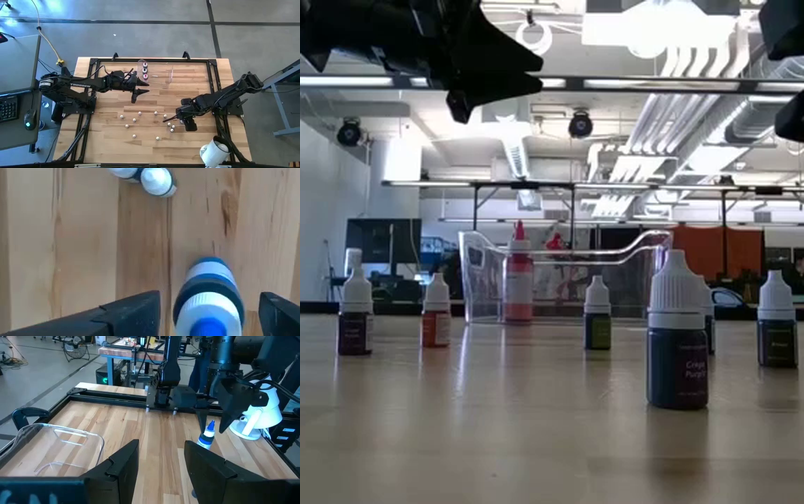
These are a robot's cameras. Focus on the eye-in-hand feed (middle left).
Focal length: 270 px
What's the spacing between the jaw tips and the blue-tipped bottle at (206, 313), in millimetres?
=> 6 mm
